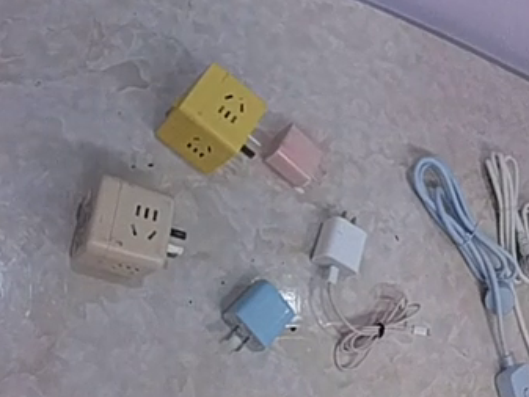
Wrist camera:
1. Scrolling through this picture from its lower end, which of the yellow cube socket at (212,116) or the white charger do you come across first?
the white charger
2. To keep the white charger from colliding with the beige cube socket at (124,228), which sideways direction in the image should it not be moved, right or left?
left
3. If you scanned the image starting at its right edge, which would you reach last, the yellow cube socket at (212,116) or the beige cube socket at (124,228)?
the beige cube socket
